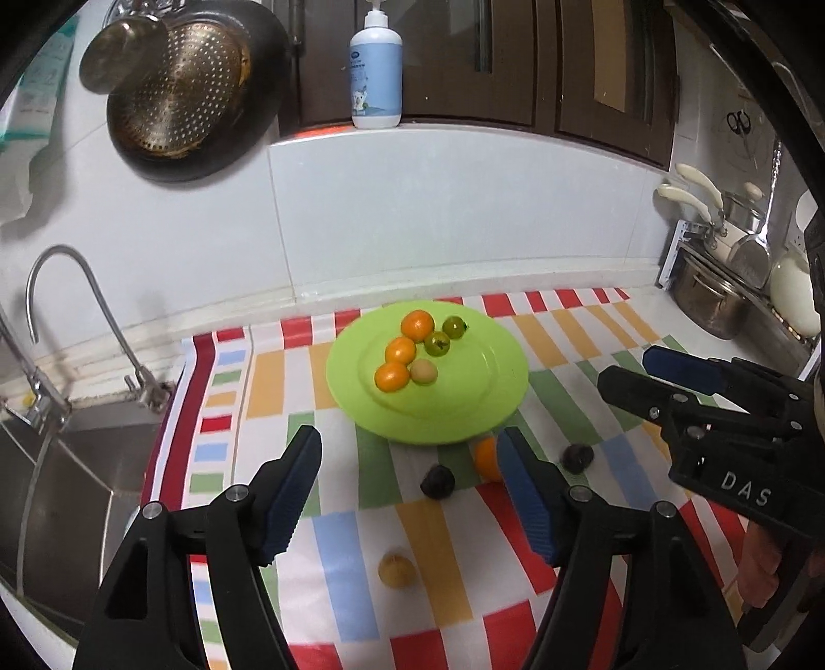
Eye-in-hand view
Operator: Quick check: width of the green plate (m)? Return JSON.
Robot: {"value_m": 0.217}
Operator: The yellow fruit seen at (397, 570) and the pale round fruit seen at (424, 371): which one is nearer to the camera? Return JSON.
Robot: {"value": "yellow fruit"}
